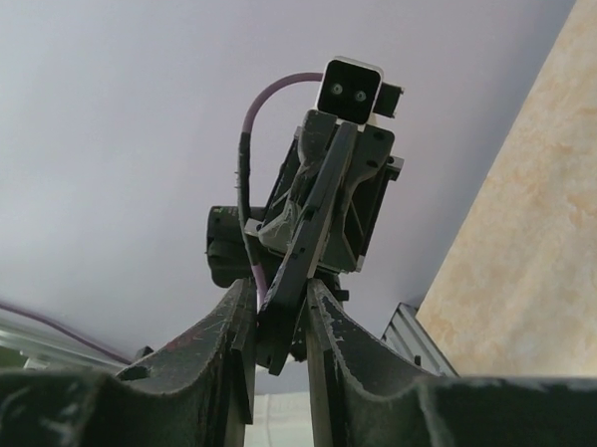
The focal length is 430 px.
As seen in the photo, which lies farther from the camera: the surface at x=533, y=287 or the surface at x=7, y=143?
Looks like the surface at x=7, y=143.
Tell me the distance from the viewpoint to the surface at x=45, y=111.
Estimated at 66.1 cm.
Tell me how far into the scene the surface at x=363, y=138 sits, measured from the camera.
The surface at x=363, y=138 sits about 28.4 cm away.
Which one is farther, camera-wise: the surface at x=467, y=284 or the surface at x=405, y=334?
The surface at x=405, y=334 is farther.
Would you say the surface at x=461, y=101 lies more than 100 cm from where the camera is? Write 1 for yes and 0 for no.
0
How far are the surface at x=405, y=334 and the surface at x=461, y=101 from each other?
40.8 cm or so.
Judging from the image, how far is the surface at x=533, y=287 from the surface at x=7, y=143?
About 78.4 cm, straight-line.
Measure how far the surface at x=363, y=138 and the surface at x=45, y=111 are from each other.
Somewhere around 58.9 cm.
